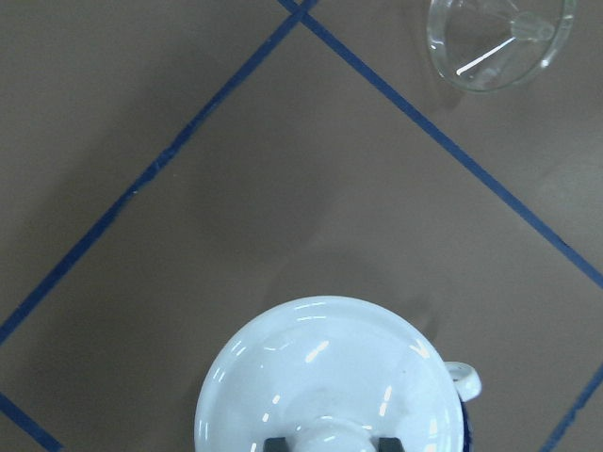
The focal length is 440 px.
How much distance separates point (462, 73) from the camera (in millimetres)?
386

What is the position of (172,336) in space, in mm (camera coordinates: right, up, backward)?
(-103, -87, -350)

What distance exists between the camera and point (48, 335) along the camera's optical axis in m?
0.34

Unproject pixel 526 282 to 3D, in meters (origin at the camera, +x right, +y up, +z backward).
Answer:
(0.194, -0.048, -0.377)

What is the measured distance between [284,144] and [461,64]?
0.17 m

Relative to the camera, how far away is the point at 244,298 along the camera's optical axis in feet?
1.17

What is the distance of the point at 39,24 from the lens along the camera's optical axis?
1.182 feet

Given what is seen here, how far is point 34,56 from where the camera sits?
0.36 m

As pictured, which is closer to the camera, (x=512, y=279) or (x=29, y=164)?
(x=29, y=164)

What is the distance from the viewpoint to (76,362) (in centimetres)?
34.3

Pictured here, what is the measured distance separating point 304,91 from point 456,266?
7.78 inches

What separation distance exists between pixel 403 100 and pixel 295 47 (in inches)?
4.09

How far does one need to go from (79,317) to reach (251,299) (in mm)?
135

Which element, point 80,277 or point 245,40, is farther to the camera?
point 245,40

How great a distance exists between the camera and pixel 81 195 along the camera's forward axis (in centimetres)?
35.3

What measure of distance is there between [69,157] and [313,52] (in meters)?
0.22

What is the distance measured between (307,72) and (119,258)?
220 millimetres

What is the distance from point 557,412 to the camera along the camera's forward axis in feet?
1.22

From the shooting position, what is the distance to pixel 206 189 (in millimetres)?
361

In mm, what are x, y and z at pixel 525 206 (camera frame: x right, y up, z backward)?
(195, 19, -381)

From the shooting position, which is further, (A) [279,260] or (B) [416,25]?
(B) [416,25]
